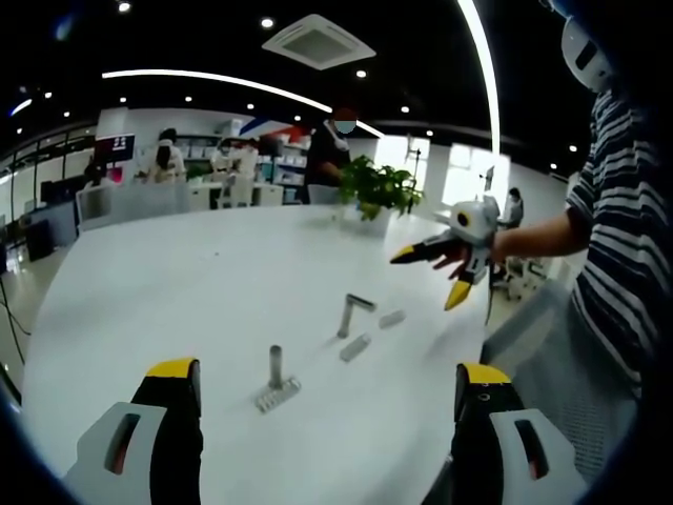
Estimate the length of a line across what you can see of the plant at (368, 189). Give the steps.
Actual size ~ 30.3 cm
Edges: (342, 180), (409, 203)
Size in the image = sqrt((409 - 342)**2 + (203 - 180)**2) = 71 px
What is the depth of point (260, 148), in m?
3.529
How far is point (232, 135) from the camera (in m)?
4.104
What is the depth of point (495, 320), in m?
1.853
